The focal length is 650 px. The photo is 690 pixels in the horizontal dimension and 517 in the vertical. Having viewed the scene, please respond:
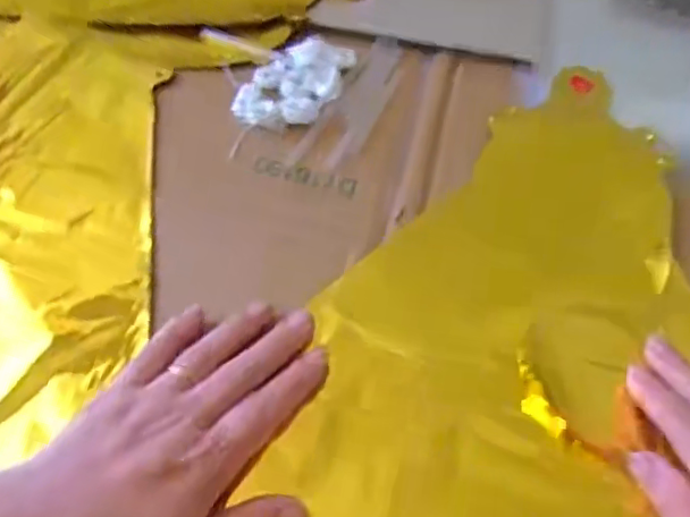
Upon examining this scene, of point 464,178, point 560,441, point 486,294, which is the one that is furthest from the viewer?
point 464,178

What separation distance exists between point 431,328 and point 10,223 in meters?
0.248

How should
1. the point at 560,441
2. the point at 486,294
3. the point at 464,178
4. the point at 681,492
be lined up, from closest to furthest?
the point at 681,492, the point at 560,441, the point at 486,294, the point at 464,178

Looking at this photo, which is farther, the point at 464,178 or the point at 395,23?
the point at 395,23

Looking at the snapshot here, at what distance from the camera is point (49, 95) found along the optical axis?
16.85 inches

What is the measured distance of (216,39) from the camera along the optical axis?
1.511ft

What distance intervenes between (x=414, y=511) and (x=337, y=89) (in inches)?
10.60

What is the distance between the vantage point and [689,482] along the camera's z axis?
0.293 metres

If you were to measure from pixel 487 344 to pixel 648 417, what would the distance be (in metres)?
0.086

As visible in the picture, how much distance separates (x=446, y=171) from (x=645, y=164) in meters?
0.126

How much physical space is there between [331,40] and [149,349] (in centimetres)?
26.6

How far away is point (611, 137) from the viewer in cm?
42.6

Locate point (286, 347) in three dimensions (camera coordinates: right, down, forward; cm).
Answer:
(-3.0, 4.5, 33.0)

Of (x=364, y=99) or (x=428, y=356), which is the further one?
(x=364, y=99)

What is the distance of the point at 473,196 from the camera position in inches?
15.89

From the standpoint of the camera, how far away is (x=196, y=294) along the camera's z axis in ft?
1.153

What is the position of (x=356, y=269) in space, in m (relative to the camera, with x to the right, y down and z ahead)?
(0.007, 0.006, 0.364)

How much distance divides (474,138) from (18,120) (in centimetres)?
29.4

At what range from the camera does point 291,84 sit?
43.7cm

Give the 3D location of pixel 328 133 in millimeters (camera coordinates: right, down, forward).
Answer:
(-11, -82, 423)

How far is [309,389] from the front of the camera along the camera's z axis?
0.319 m

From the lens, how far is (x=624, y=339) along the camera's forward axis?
1.167 feet
